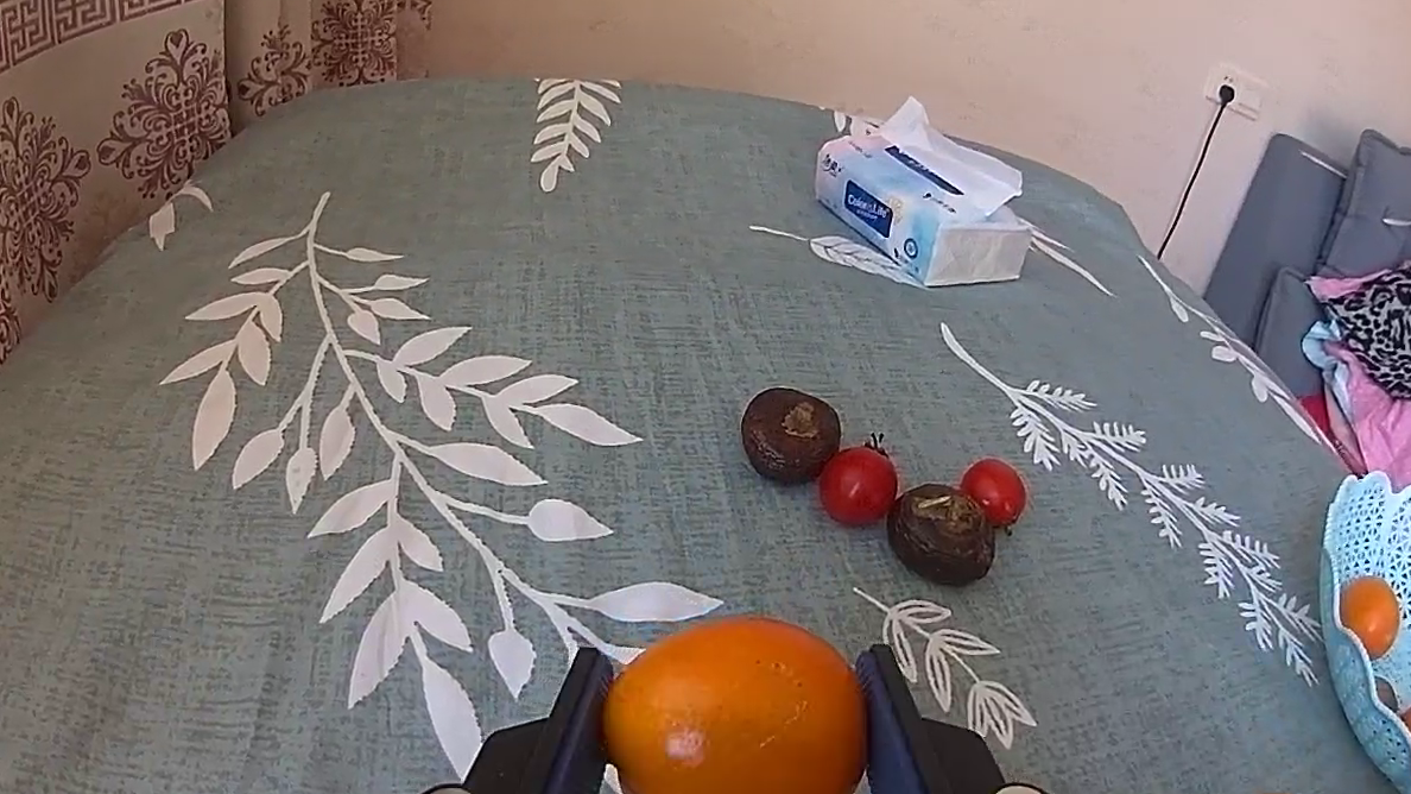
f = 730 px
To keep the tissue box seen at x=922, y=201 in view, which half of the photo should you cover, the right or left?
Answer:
left
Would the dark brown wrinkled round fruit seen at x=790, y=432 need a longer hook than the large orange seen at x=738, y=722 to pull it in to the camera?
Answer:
yes
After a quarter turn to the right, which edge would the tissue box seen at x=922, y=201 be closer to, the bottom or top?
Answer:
bottom
